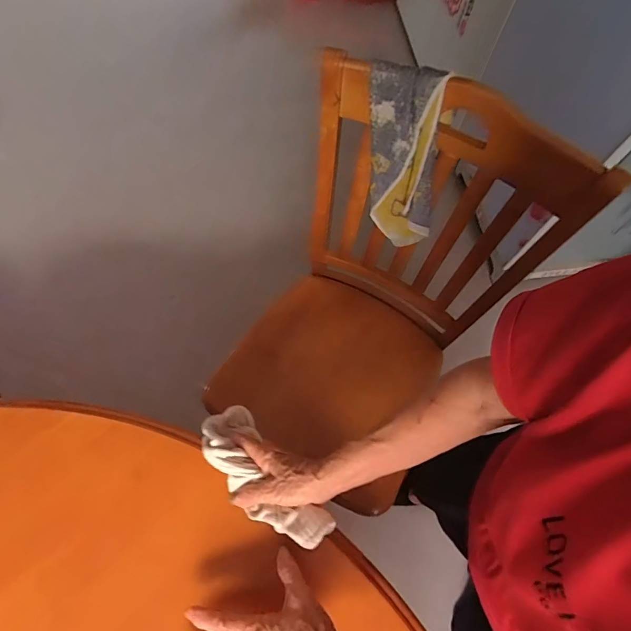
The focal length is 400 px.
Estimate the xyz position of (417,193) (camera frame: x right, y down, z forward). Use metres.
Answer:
(0.156, -0.188, 0.618)

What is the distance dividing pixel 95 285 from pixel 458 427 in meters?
1.607

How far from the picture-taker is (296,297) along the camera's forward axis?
0.926m

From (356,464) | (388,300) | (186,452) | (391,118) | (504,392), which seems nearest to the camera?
(504,392)

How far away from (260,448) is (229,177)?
4.366ft

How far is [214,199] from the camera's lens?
1.609 m

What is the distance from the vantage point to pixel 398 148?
0.585 metres

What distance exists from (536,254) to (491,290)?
4.18 inches

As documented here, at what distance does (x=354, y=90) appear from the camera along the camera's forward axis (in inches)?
21.67

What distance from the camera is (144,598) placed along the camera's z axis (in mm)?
435

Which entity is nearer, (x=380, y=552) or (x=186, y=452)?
(x=186, y=452)

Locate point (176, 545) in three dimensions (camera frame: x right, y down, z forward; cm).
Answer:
(-15.4, 25.5, 44.7)

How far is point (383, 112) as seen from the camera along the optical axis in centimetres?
55.6

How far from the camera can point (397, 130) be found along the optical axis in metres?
0.560

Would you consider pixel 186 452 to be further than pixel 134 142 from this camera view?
No

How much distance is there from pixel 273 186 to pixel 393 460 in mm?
1367

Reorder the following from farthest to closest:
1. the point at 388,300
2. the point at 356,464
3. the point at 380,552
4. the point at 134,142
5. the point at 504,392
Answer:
the point at 134,142 > the point at 380,552 > the point at 388,300 > the point at 356,464 > the point at 504,392

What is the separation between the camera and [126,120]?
5.010ft

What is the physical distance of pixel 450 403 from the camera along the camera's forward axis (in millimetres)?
393

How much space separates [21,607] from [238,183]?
1421 millimetres

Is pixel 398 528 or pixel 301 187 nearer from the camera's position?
pixel 398 528

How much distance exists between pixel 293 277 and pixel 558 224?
1.275 meters

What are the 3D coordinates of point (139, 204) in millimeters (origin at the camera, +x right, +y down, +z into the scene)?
(-696, -438, 1589)
